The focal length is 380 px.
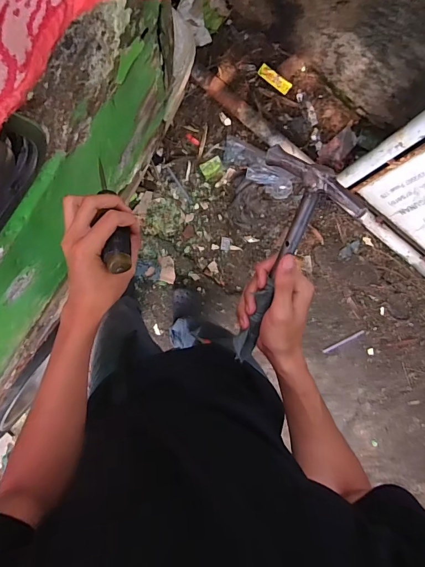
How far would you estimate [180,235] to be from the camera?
1.390 meters

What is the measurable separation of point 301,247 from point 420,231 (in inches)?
15.62

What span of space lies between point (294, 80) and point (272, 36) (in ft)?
0.519

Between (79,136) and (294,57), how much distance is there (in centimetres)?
107.9

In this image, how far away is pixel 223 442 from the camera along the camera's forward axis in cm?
52.8

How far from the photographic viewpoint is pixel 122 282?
1.379 ft

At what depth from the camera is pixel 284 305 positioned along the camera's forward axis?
1.267 feet

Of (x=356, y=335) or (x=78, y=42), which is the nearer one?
(x=78, y=42)

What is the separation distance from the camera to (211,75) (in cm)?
126.0

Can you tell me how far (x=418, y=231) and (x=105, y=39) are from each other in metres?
1.202

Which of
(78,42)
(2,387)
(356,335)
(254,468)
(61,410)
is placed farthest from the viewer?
(356,335)

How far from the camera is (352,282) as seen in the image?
1.425 meters

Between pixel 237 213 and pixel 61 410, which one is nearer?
pixel 61 410

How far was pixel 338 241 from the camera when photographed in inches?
55.15

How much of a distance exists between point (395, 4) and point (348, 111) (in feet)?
1.325

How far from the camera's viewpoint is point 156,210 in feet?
4.542

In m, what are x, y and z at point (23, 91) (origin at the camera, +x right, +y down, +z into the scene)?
(-0.161, -0.164, 0.324)

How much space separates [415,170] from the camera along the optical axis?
43.30 inches

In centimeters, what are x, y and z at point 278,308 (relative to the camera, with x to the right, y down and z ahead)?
(6.7, 2.6, 38.8)

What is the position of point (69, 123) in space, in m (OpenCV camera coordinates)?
(-0.167, -0.187, 0.443)

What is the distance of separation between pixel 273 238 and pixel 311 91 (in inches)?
20.38

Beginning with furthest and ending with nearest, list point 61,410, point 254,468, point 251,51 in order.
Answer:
point 251,51 > point 254,468 > point 61,410

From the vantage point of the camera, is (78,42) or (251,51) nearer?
(78,42)
